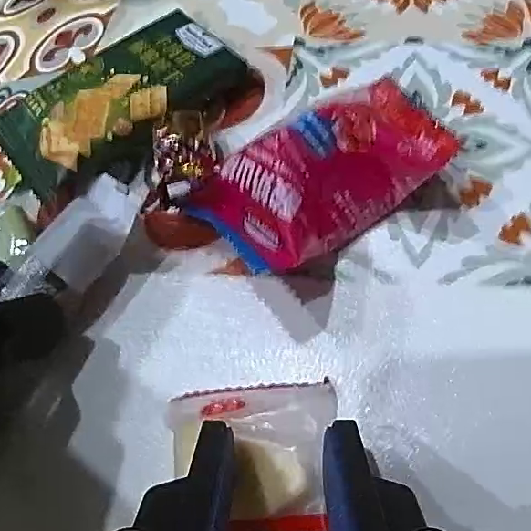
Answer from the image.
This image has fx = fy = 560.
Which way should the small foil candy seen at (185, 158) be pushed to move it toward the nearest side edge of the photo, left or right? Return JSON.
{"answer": "left"}
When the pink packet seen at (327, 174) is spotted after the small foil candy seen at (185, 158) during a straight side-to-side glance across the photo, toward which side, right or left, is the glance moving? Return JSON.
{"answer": "right"}
